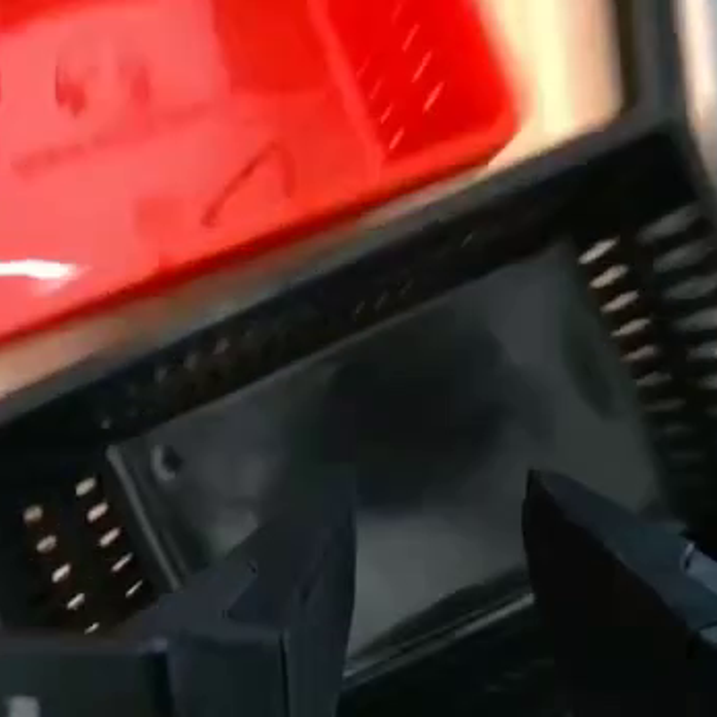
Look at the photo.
Question: With the black basket at [524, 332] held fixed, is a leftward move what the gripper needs to line up with it? Write 1 for yes and 0 for no.
Answer: 0

Question: From the camera's view, does the black basket at [524, 332] sit to the right or to the left of the red basket at [11, 157]?
Answer: Right.

Question: In the photo, compared with the black basket at [524, 332], is the red basket at [11, 157] down or up?
Answer: Up.

